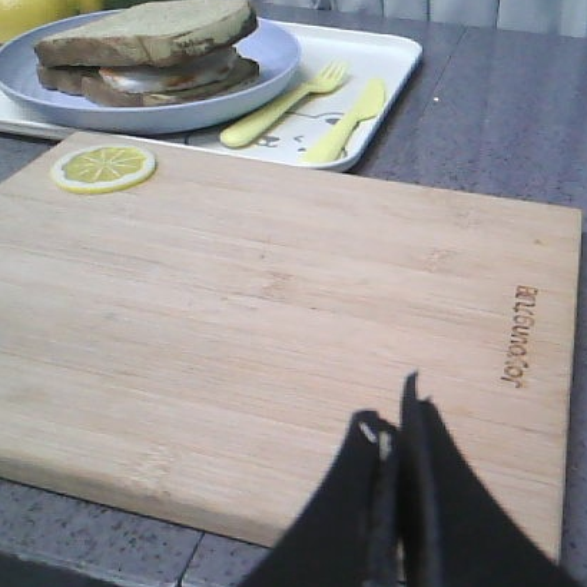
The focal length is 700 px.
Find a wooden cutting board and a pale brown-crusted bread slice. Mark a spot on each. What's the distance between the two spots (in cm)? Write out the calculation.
Wooden cutting board: at (163, 348), depth ≈ 30.6 cm
Pale brown-crusted bread slice: at (161, 33), depth ≈ 47.1 cm
Gap across the image ≈ 19.8 cm
Depth gap = 47.1 - 30.6 = 16.5 cm
Total distance = sqrt(gap across the image^2 + depth gap^2) = sqrt(19.8^2 + 16.5^2) = 25.8 cm
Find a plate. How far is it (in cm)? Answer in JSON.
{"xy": [268, 45], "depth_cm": 61.4}
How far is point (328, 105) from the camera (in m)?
0.55
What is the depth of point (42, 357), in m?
0.30
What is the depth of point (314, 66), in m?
0.62
